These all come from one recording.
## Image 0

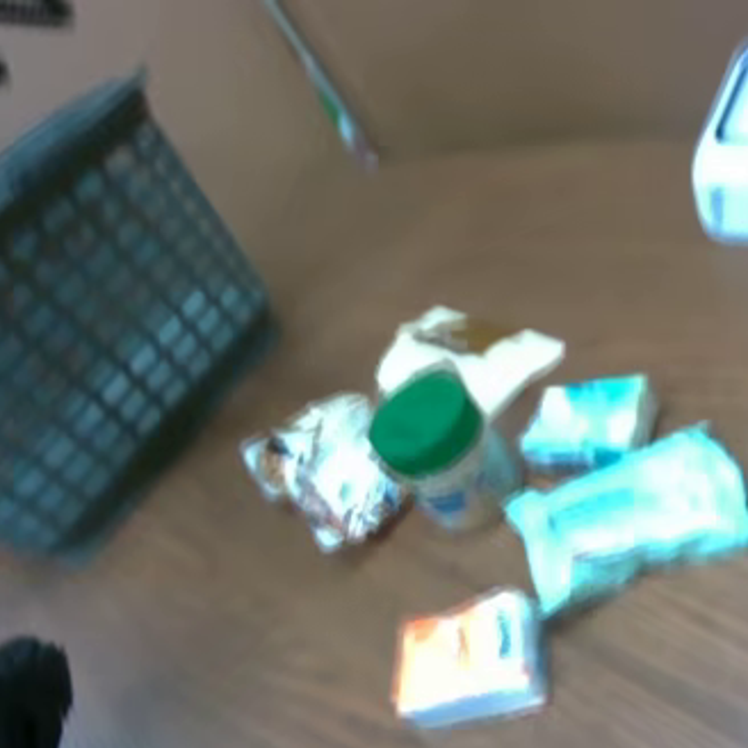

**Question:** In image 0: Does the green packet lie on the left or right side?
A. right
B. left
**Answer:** A

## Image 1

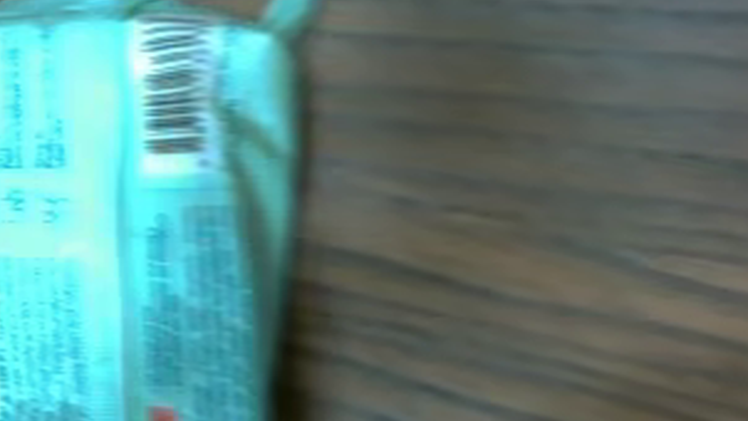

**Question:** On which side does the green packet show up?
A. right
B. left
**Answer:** B

